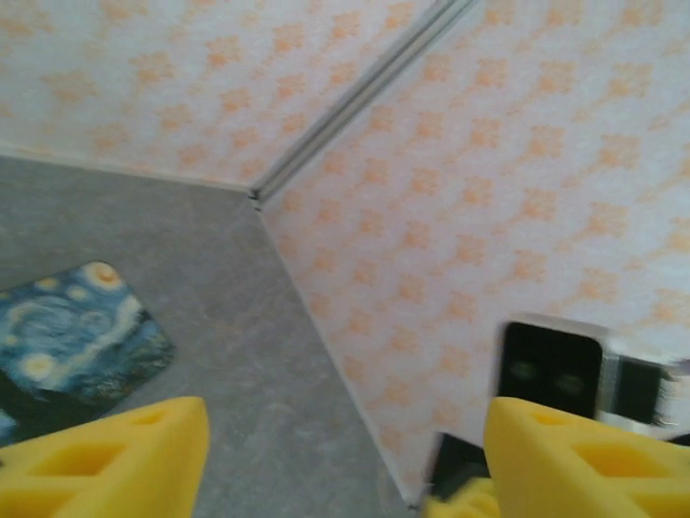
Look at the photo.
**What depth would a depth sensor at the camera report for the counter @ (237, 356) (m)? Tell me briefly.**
The camera is separated from the counter @ (237, 356) by 0.587 m.

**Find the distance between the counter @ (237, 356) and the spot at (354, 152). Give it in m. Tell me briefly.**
The counter @ (237, 356) and the spot at (354, 152) are 0.432 m apart.

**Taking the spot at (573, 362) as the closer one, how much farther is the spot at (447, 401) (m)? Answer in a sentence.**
The distance from the camera to the spot at (447, 401) exceeds that to the spot at (573, 362) by 0.553 m.

